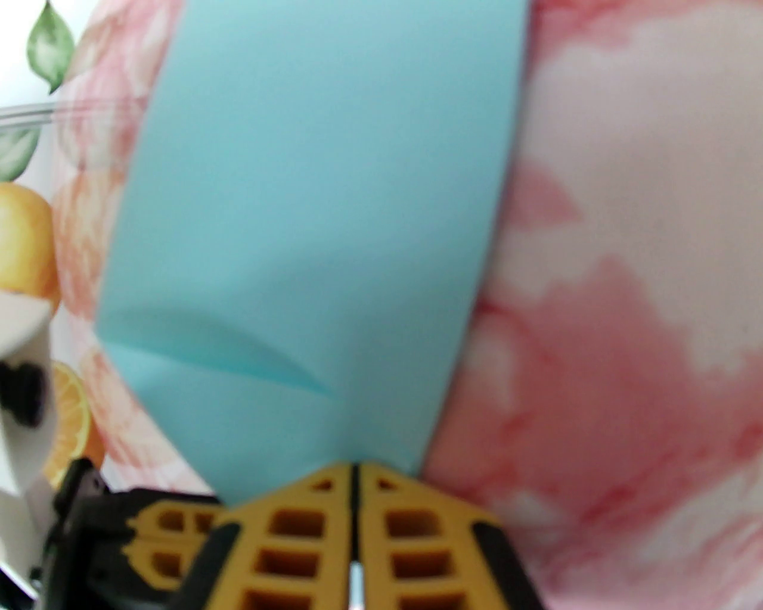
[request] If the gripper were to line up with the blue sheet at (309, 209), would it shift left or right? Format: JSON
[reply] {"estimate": "left"}
